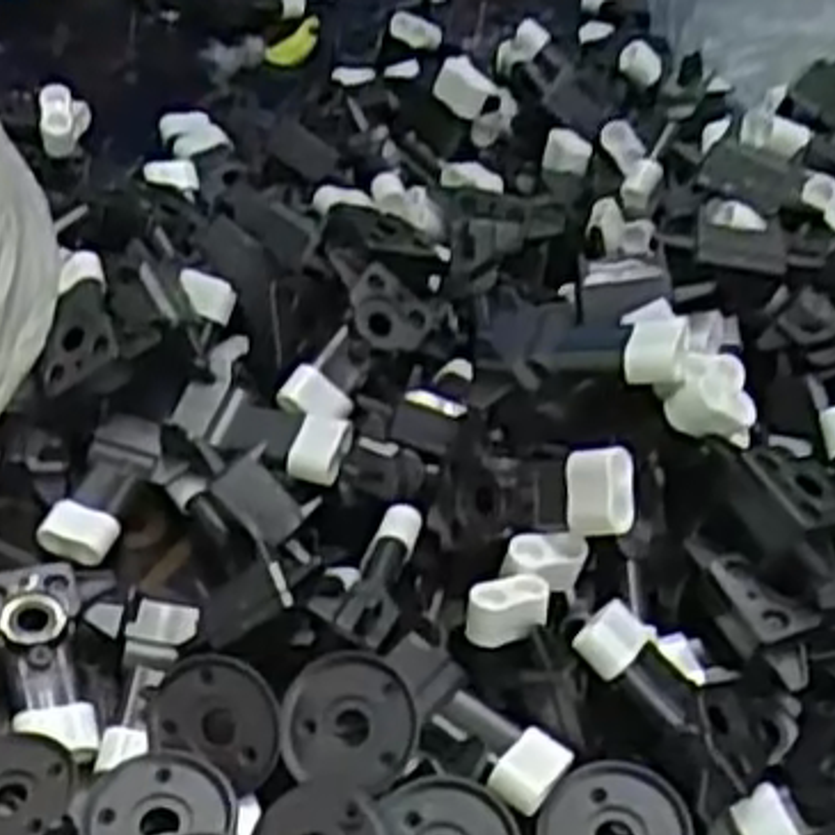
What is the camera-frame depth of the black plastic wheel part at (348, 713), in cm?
39.3
